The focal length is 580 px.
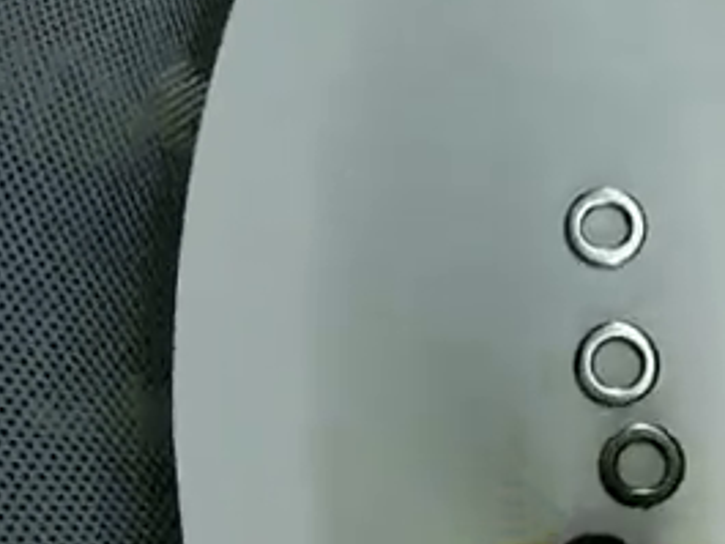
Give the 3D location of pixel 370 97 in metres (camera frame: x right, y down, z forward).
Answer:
(0.000, -0.049, 0.161)

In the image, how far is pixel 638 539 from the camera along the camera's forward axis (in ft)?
0.353

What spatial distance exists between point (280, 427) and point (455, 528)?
0.169ft

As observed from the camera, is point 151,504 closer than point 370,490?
No

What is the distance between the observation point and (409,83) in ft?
0.516

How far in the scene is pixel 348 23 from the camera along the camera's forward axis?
0.172 metres

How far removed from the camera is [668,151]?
0.126 meters

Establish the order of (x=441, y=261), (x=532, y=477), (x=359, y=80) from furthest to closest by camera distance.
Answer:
(x=359, y=80), (x=441, y=261), (x=532, y=477)

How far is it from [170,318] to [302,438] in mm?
71

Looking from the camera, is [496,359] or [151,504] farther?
[151,504]

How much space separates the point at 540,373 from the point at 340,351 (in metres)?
0.050

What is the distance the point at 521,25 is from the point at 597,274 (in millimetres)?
76

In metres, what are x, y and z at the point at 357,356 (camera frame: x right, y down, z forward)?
(-0.002, 0.021, 0.143)

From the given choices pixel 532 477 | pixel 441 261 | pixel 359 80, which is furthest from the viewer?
pixel 359 80

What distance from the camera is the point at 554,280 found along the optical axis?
12.9 centimetres

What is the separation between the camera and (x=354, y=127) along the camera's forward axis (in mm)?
160

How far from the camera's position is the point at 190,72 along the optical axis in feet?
0.691

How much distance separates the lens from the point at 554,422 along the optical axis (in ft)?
0.397

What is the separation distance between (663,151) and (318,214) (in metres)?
0.091

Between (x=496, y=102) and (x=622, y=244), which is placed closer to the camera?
(x=622, y=244)

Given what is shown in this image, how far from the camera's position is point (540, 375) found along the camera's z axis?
0.125m

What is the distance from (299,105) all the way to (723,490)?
0.154m

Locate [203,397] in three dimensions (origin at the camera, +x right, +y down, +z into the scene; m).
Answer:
(-0.047, 0.034, 0.158)
